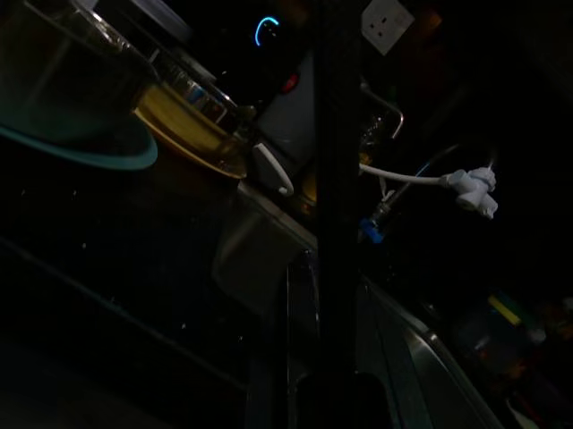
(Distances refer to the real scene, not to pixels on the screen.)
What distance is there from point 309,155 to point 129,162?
0.410m

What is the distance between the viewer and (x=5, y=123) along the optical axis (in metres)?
0.208

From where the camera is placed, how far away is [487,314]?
79.0 cm

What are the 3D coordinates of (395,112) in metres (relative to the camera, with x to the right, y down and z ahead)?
(0.165, -0.146, 0.547)

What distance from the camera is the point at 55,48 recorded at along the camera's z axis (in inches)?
7.82

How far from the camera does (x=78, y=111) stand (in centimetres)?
22.7

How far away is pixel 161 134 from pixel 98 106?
170mm

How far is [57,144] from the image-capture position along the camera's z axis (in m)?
0.232

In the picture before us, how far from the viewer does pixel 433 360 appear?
670 millimetres

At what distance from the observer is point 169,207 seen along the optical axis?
0.954ft

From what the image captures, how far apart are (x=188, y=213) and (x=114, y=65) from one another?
0.421ft

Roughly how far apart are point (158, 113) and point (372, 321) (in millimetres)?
401

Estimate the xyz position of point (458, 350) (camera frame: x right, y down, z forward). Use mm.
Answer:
(357, 294, 741)

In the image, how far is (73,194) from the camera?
20.9 cm

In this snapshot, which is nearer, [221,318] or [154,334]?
[154,334]

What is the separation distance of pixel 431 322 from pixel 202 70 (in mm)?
664

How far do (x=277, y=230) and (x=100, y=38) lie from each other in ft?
1.235

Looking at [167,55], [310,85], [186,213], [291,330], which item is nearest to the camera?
[291,330]

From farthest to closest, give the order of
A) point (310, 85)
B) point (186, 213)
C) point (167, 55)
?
point (310, 85) > point (167, 55) > point (186, 213)

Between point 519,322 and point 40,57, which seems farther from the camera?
point 519,322

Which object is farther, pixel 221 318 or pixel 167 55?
pixel 167 55

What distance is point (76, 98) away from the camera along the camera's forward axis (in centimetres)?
22.0

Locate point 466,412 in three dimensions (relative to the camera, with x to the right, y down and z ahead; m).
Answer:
(0.293, 0.332, 0.584)
